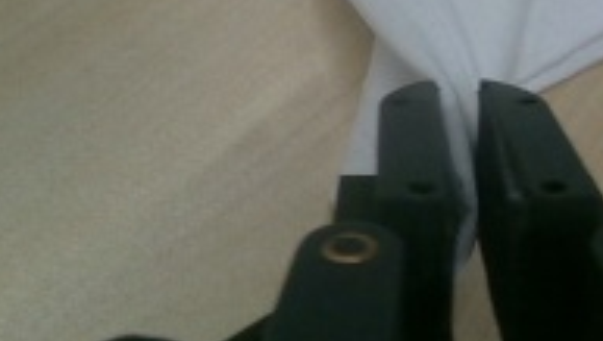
Calculate the distance from the spot at [198, 104] to the spot at [517, 214]. [millimeters] Leave out the unit.
Answer: 72
In this image, which is closer: the spot at [110, 32] or the spot at [535, 198]?
Answer: spot at [535, 198]
How far does the camera sit from the spot at [517, 214] (millimeters)? Leave out the unit.
Answer: 75
From the spot at [110, 32], how far is the spot at [535, 198] (millimeters)? Leave out the unit.
Answer: 91
What's the depth of the spot at [207, 286] in this frame (millimeters)? Leave out the unit.
Answer: 119
Any idea how far the spot at [151, 92] is from the spot at [101, 67] (millimeters)? Leave out the unit.
Answer: 10
What's the depth of the spot at [198, 104] in this frame (millimeters)? Leave out the unit.
Answer: 130
